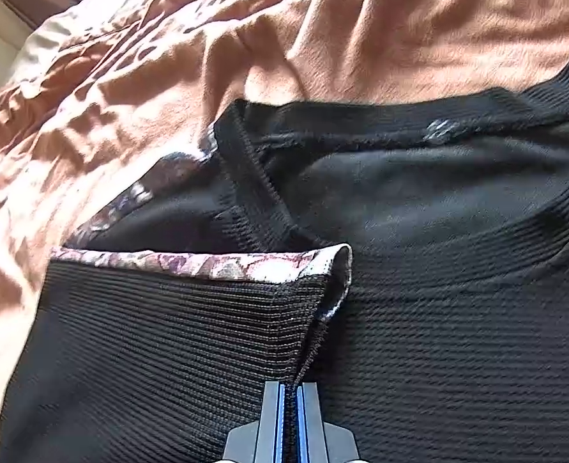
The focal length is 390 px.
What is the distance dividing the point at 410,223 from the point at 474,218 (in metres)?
0.025

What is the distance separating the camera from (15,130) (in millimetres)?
631

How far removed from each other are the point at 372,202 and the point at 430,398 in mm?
83

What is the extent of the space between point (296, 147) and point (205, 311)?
0.094 meters

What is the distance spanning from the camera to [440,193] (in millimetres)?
155

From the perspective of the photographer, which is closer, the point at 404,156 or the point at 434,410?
the point at 434,410

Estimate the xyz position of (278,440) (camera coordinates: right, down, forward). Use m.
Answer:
(-0.002, 0.048, 0.086)

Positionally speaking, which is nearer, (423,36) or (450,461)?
(450,461)

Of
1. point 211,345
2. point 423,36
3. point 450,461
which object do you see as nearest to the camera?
point 450,461

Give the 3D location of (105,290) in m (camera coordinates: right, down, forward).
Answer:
(-0.089, 0.027, 0.186)

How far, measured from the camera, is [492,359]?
11.6 centimetres

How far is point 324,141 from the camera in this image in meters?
0.200

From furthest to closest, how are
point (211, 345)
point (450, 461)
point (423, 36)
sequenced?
point (423, 36)
point (211, 345)
point (450, 461)

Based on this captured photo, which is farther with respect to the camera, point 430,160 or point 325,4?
point 325,4

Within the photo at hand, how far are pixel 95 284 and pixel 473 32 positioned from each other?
0.840 ft

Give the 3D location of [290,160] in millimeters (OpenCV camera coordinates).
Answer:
(3, -36, 201)

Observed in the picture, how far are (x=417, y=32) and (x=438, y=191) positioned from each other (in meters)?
0.128

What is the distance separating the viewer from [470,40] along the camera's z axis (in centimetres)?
20.5

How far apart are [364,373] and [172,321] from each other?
0.266 feet

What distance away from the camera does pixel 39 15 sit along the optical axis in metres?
1.008

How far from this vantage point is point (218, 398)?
5.40 inches

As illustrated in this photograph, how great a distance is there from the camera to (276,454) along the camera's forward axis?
0.265 ft

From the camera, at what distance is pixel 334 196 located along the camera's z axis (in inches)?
7.11
